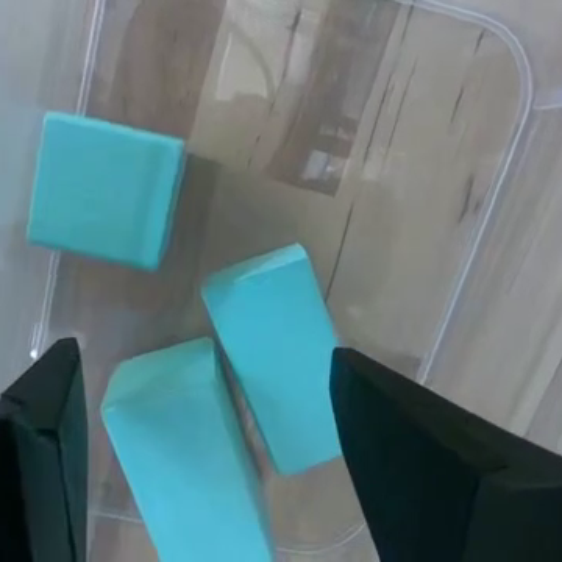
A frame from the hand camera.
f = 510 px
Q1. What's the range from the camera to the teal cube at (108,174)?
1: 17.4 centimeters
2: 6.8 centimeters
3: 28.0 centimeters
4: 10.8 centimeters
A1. 4

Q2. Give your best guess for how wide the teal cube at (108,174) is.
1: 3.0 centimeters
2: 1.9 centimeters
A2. 1

